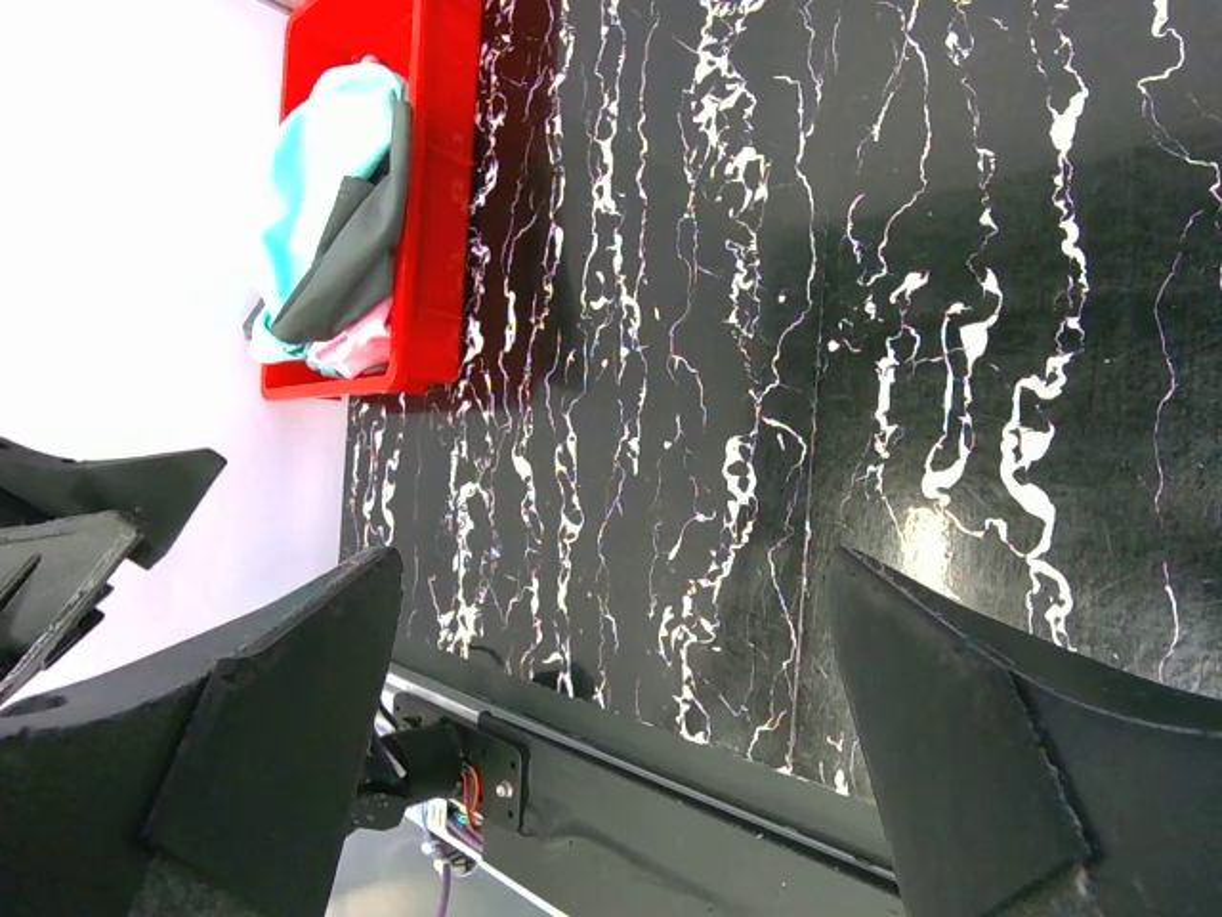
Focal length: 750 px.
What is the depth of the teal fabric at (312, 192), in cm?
71.1
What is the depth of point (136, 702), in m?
0.074
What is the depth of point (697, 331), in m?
0.509
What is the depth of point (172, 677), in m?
0.083
